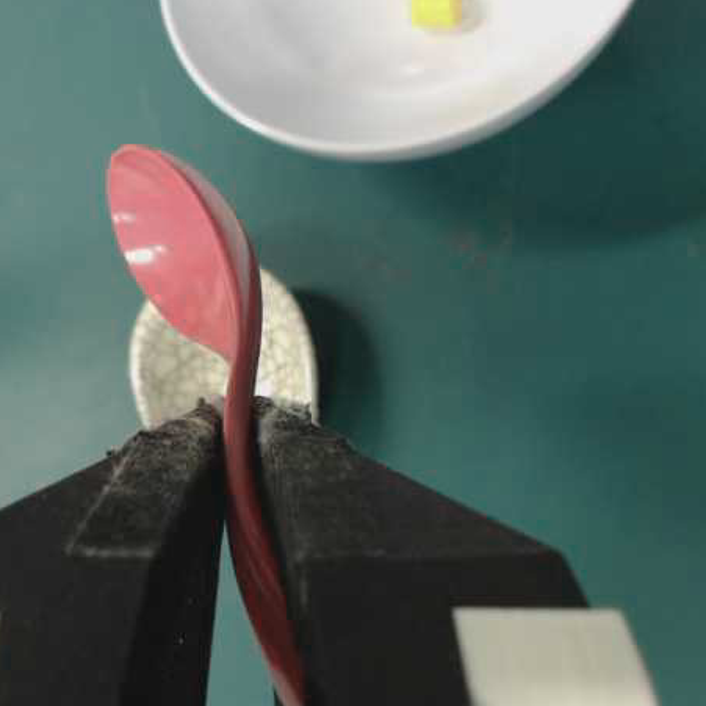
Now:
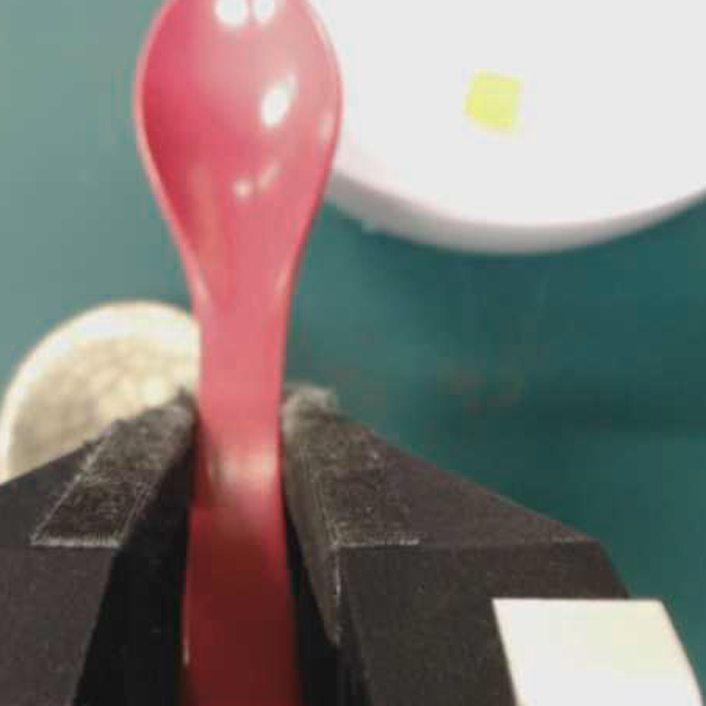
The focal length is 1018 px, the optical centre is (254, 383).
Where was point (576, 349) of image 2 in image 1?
[550, 195]
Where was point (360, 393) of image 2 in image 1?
[387, 276]
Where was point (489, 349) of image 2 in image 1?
[480, 214]
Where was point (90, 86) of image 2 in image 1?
[131, 81]
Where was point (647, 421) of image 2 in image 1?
[614, 240]
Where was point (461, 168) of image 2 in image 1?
[428, 69]
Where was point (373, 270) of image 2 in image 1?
[378, 173]
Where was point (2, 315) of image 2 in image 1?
[116, 286]
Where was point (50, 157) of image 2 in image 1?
[117, 150]
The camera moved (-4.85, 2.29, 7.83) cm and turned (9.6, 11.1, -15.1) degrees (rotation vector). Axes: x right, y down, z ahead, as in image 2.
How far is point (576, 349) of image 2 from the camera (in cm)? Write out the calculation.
Same point in image 1: (550, 195)
Lens distortion: small
Without the rotation = (550, 195) rotated by (-9.6, -11.1, 15.1) degrees = (359, 424)
Parallax in x = 359 - 576 = -217 px
Pixels from centre = 359 - 254 = 105 px
Depth = (focal length · move right - pixels from centre · move ahead) / parallax = (1018 · (-4.85) - 105 · 7.83) / (-217) = (-4937.3 - 822.15) / (-217) = -5759.45 / (-217) = 26.5 cm
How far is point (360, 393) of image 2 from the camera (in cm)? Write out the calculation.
Same point in image 1: (387, 276)
Lens distortion: small
Without the rotation = (387, 276) rotated by (-9.6, -11.1, 15.1) degrees = (191, 458)
Parallax in x = 191 - 360 = -169 px
Pixels from centre = 191 - 254 = -63 px
Depth = (focal length · move right - pixels from centre · move ahead) / parallax = (1018 · (-4.85) - (-63) · 7.83) / (-169) = (-4937.3 - (-493.29)) / (-169) = -4444.01 / (-169) = 26.3 cm
